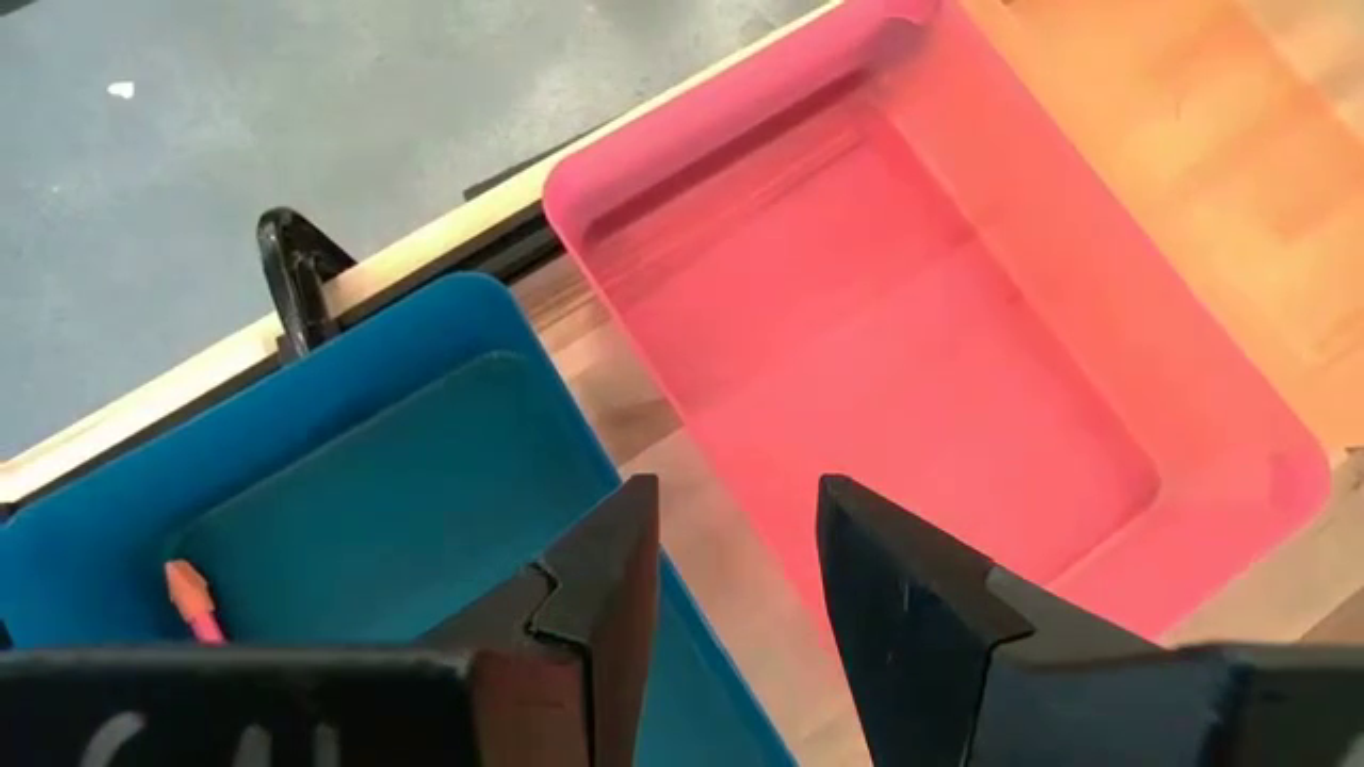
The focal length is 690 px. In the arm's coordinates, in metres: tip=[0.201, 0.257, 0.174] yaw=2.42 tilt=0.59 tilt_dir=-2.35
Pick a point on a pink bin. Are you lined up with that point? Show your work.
Pink bin: pixel (917, 322)
Spot straight below the gripper: (697, 540)
Offset right in the picture ≈ 0.100 m
Offset up in the picture ≈ 0.096 m
Picture right, in the arm's axes = (cos(yaw), sin(yaw)) = (cos(2.42), sin(2.42)) = (-0.751, 0.661)
Picture up, in the arm's axes = (-sin(yaw), cos(yaw)) = (-0.661, -0.751)
Move = offset right × picture right + offset up × picture up = 0.100 × (-0.751, 0.661) + 0.096 × (-0.661, -0.751) = (-0.139, -0.006) m
Goal = tip + move = (0.201, 0.257) + (-0.139, -0.006) = (0.062, 0.251) m
Length of the move = √((-0.139)² + (-0.006)²) = 0.139 m
Lined up (within 0.02 m)? 0.139 ≥ 0.02, so no
